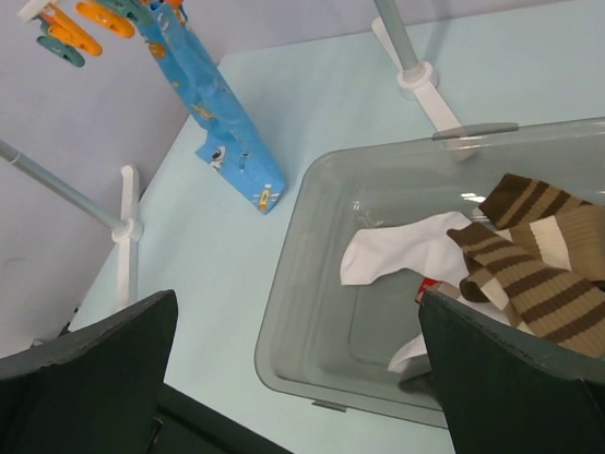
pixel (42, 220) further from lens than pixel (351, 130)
yes
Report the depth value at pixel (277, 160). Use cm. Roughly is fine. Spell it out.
sixty-six centimetres
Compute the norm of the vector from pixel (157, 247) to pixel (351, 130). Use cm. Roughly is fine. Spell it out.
thirty-seven centimetres
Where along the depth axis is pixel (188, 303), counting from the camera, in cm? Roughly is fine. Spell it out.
sixty-two centimetres
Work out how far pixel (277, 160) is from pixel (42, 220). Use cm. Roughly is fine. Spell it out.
forty-five centimetres
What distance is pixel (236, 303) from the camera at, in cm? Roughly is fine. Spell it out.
fifty-eight centimetres
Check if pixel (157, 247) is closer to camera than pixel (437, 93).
no
